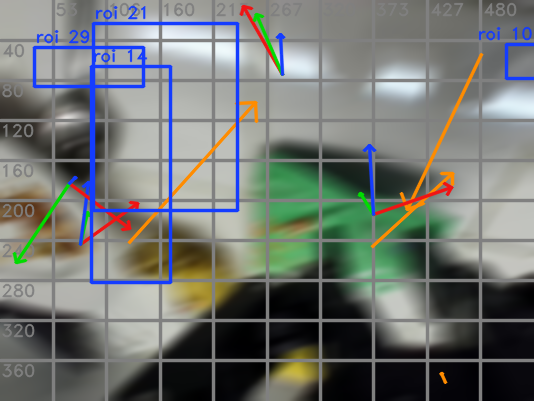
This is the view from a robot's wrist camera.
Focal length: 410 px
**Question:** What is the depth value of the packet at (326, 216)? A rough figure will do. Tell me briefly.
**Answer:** The distance between the lens and the packet at (326, 216) is 0.18 m.

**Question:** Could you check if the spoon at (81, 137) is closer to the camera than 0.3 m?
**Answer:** Yes

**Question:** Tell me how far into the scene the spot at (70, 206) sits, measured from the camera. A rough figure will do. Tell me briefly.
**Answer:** From the lens, the spot at (70, 206) is about 0.22 m away.

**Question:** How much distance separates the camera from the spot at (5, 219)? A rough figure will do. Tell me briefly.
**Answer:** The distance from the camera to the spot at (5, 219) is 0.26 m.

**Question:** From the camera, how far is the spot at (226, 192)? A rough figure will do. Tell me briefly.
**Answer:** The distance between the lens and the spot at (226, 192) is 0.22 m.

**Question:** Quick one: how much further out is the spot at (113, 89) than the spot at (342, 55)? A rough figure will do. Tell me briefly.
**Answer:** The range offset of the spot at (113, 89) beyond the spot at (342, 55) is 0.04 m.

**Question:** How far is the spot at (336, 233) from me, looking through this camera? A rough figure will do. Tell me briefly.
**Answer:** The spot at (336, 233) appears at a camera distance of 0.16 m.

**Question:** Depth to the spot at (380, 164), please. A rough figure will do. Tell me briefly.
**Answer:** From the viewpoint of this photo, the spot at (380, 164) is 0.18 m away.

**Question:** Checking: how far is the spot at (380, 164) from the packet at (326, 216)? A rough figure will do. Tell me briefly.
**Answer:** The Euclidean distance from the spot at (380, 164) to the packet at (326, 216) measures 0.03 m.

